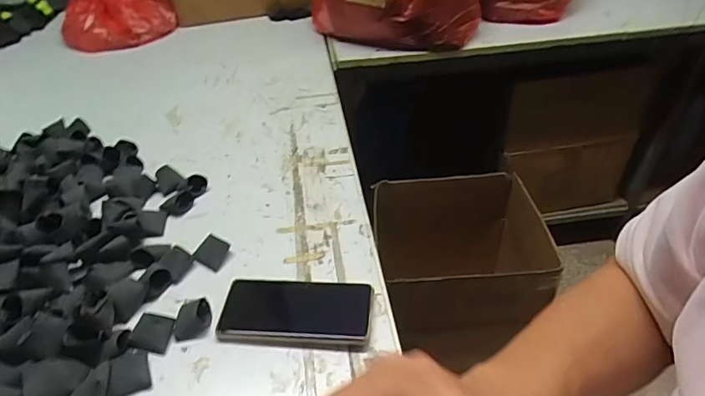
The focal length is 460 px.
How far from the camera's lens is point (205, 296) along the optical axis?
0.540m

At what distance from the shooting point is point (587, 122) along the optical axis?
1.254 meters

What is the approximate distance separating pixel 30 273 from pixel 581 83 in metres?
1.201

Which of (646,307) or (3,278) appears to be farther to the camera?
(3,278)

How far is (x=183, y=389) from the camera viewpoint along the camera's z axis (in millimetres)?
449

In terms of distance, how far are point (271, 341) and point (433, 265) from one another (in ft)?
3.052

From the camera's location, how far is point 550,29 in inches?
42.45

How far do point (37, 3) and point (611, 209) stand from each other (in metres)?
1.787

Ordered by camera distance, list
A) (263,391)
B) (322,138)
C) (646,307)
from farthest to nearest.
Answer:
(322,138) → (263,391) → (646,307)

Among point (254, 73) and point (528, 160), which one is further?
point (528, 160)

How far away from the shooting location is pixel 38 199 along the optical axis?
23.58 inches

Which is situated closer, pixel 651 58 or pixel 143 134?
pixel 143 134

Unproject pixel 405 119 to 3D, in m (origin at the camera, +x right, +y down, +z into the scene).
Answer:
(0.145, -0.213, 1.268)

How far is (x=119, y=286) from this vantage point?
51.9cm

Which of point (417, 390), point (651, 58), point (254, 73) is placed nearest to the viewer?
point (417, 390)

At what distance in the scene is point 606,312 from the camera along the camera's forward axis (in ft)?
1.027

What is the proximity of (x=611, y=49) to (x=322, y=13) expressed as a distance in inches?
27.17

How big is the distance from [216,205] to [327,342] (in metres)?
0.277

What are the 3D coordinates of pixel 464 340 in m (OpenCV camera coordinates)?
(0.258, 0.328, 1.069)

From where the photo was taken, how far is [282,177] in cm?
70.0

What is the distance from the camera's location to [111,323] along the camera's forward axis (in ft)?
1.636

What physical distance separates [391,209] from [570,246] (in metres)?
0.735

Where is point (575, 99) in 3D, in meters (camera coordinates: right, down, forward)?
(0.579, -0.254, 1.205)
